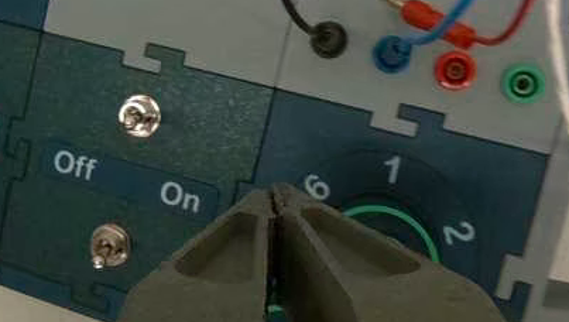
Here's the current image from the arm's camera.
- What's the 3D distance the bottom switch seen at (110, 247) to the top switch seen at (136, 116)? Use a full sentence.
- The distance separating the bottom switch seen at (110, 247) and the top switch seen at (136, 116) is roughly 2.1 in.
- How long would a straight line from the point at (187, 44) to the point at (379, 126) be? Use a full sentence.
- The point at (187, 44) and the point at (379, 126) are 3.1 in apart.
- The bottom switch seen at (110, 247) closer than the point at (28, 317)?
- yes
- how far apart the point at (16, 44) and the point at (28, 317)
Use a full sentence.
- Between the point at (16, 44) and the point at (28, 317), the distance is 6.5 in.
